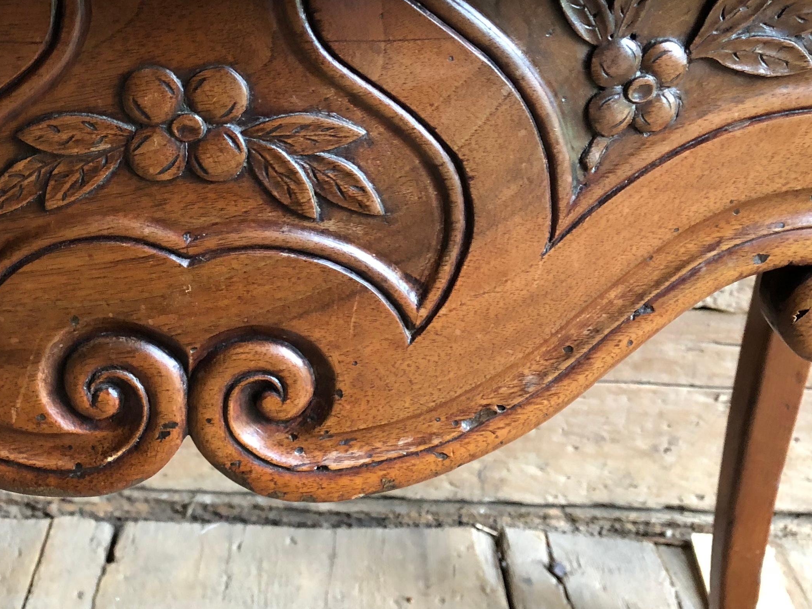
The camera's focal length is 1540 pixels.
the carved scroll volute at [121, 408] breadth (cm)	7.9
estimated depth of the carved scroll volute at [121, 408] (cm)	91.4
